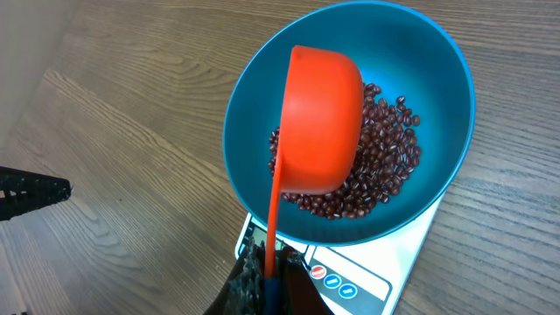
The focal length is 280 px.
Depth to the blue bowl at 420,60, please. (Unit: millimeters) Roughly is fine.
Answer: roughly 195 mm
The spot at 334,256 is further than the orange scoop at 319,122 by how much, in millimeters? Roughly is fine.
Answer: roughly 134 mm
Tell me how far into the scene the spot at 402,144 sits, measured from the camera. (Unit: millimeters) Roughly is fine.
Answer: roughly 213 mm
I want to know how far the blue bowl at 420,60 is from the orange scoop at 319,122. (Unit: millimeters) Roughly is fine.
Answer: roughly 133 mm
